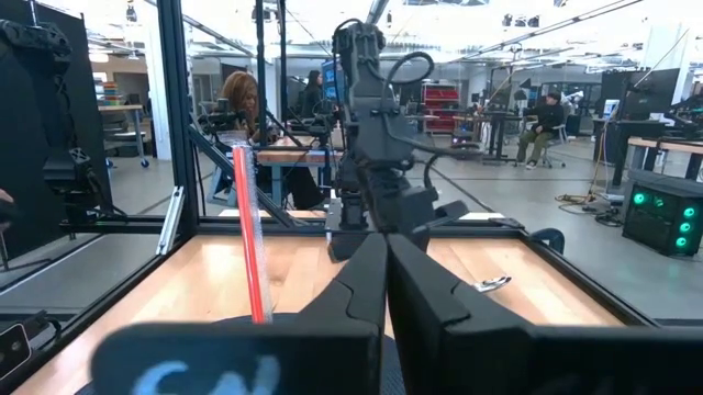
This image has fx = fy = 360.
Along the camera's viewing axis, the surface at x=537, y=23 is 4.068 m out.
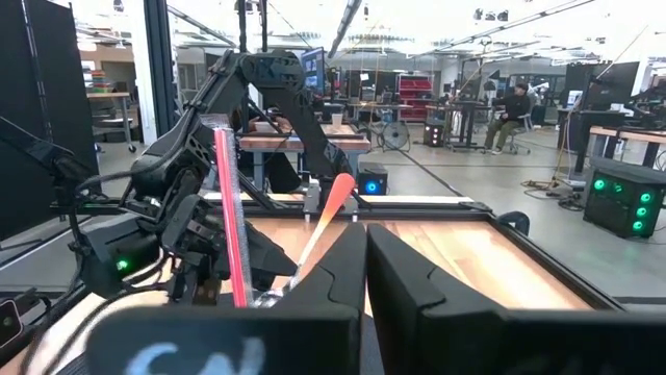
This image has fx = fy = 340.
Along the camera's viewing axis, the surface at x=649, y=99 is 2.619 m out.
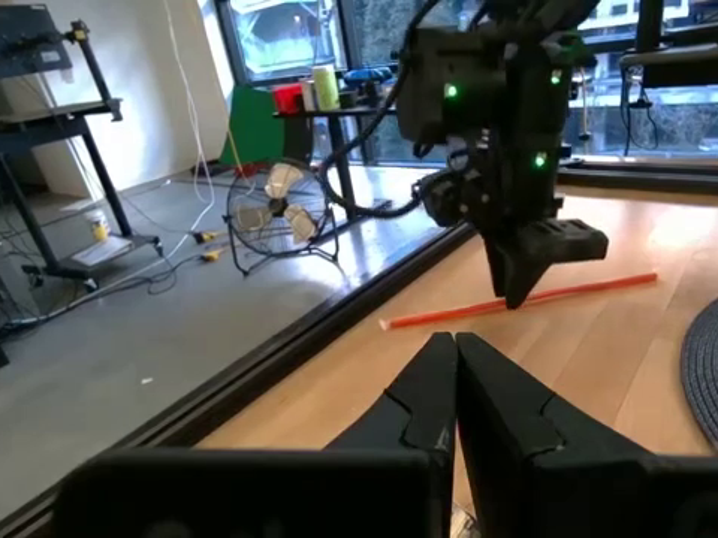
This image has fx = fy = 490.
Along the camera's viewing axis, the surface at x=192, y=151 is 5.027 m out.
